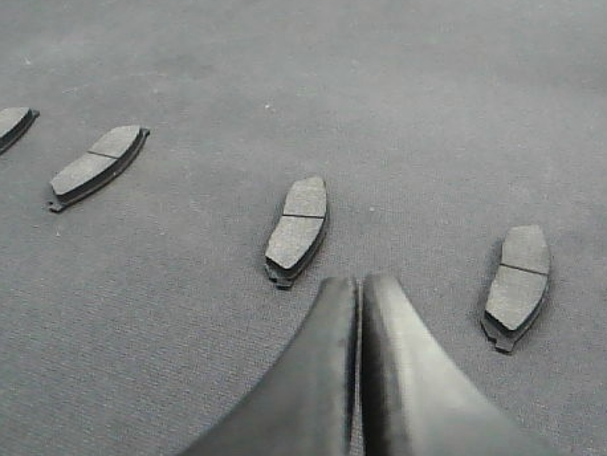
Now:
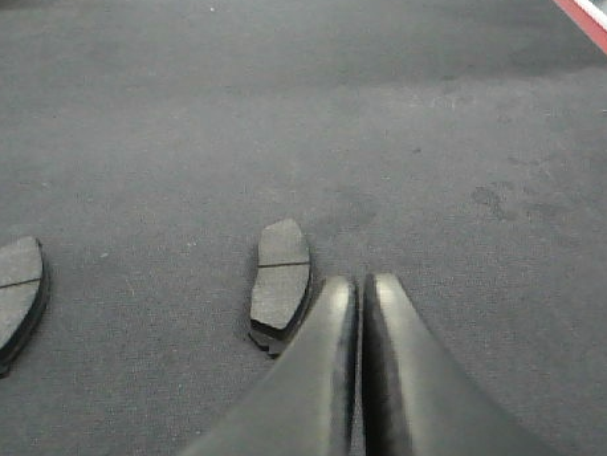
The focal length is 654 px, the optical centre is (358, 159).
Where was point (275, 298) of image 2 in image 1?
[510, 299]
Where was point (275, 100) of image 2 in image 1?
[543, 93]
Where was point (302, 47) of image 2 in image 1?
[582, 40]
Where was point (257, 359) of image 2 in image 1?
[484, 347]
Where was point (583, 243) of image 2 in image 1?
out of view
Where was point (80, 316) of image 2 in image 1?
[347, 258]
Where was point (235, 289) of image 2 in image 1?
[475, 276]
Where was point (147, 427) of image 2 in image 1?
hidden
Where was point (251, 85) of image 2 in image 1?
[523, 72]
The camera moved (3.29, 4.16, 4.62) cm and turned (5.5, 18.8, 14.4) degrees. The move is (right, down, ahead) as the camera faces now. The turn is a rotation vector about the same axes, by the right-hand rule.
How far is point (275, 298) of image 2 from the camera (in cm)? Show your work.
Match in image 1: (510, 299)
Lens distortion: small
Corrected for the turn = (510, 299) rotated by (-5.5, -18.8, -14.4) degrees = (333, 345)
Disparity in x = 333 − 275 = 58 px
Pixels from centre = 333 − 358 = -25 px
Depth = (focal length × move right − pixels from centre × move ahead) ÷ disparity = (654 × 3.29 − (-25) × 4.62) ÷ 58 = (2151.66 − (-115.5)) ÷ 58 = 2267.16 ÷ 58 = 39.1 cm
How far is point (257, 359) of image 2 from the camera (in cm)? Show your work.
Match in image 1: (484, 347)
Lens distortion: small
Corrected for the turn = (484, 347) rotated by (-5.5, -18.8, -14.4) degrees = (321, 401)
Disparity in x = 321 − 257 = 64 px
Pixels from centre = 321 − 358 = -37 px
Depth = (focal length × move right − pixels from centre × move ahead) ÷ disparity = (654 × 3.29 − (-37) × 4.62) ÷ 64 = (2151.66 − (-170.94)) ÷ 64 = 2322.6 ÷ 64 = 36.3 cm
